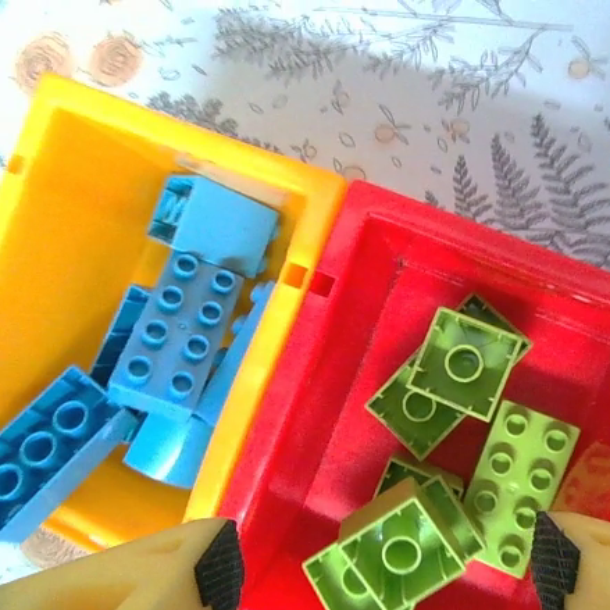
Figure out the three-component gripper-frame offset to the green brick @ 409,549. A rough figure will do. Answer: 10 mm to the right, 74 mm down, 67 mm forward
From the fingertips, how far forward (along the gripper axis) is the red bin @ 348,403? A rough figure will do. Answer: around 137 mm
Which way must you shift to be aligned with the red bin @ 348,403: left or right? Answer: left
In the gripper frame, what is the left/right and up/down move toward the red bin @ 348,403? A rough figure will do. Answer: 14 mm to the left, 59 mm down
